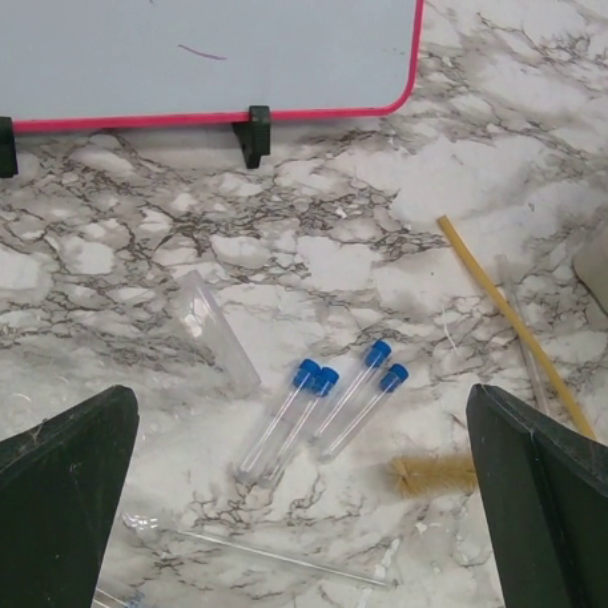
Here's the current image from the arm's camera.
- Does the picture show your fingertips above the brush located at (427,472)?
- Yes.
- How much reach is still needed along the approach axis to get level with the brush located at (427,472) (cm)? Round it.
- About 9 cm.
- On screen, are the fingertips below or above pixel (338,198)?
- Below.
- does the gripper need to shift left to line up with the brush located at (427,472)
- No.
